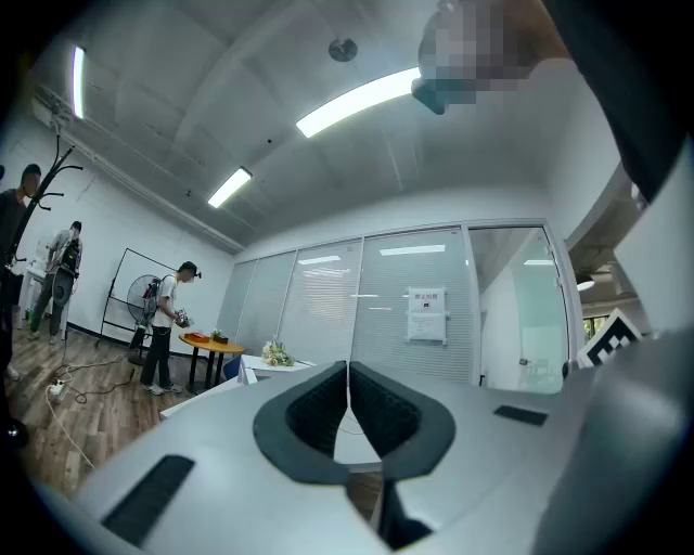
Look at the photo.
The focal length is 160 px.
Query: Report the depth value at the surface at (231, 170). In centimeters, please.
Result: roughly 256.5 centimeters
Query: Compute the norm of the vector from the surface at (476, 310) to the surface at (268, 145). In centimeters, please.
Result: roughly 357.8 centimeters
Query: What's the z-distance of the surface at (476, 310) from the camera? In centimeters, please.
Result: roughly 116.6 centimeters
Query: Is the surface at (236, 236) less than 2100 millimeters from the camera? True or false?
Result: false
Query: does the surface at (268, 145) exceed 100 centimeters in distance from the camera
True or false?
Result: true
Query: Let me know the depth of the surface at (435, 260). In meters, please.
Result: roughly 1.481 meters
